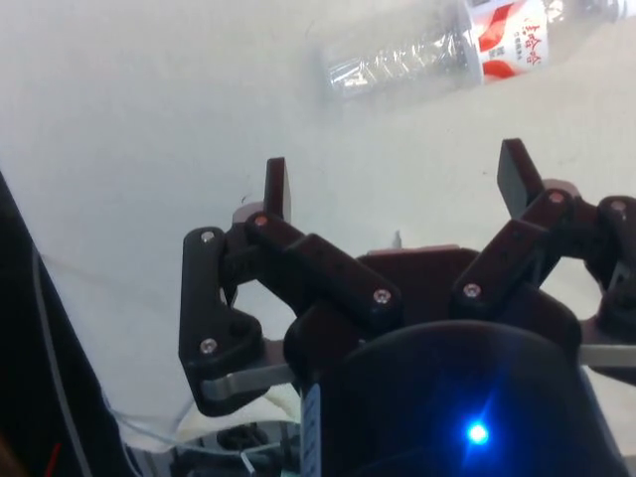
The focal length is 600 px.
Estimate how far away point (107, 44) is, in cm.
48.8
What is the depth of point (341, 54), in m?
0.49
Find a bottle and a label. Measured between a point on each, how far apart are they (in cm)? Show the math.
Bottle: pixel (444, 47), depth: about 48.6 cm
Label: pixel (509, 32), depth: about 42.0 cm
Gap across the image: about 3.3 cm
Depth gap = 48.6 - 42.0 = 6.6 cm
Total distance = sqrt(gap across the image^2 + depth gap^2) = sqrt(3.3^2 + 6.6^2) = 7.4 cm
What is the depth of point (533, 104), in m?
0.52
